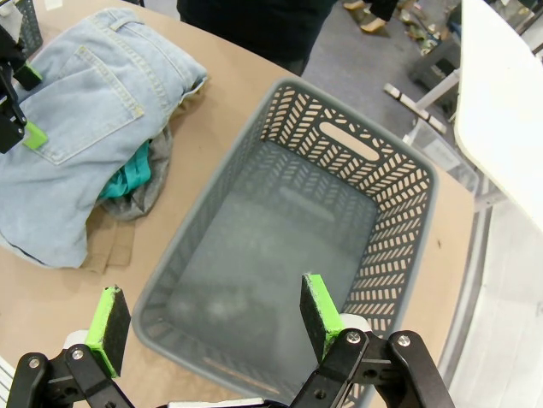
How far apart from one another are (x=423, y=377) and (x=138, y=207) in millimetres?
344

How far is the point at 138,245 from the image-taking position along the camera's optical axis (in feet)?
1.149

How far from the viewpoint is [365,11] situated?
2042 millimetres

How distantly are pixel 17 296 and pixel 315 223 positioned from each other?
0.411 m

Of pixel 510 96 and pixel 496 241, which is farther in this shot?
pixel 496 241

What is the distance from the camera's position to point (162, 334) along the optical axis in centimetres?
25.6

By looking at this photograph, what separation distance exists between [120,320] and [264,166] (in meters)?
0.325

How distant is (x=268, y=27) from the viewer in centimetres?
54.2

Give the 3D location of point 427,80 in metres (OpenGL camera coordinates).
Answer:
(1.085, 0.867, -1.868)

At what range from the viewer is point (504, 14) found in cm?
188.2

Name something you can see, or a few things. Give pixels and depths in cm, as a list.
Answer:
- denim (92,110): 27.2 cm

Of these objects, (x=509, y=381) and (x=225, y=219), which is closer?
(x=225, y=219)

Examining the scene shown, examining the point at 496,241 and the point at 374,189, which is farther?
the point at 496,241

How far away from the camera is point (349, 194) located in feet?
1.430

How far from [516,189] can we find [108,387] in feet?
2.714

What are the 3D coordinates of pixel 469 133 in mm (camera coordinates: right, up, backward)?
(446, 160, -588)

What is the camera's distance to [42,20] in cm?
41.2

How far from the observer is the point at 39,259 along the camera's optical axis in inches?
10.54
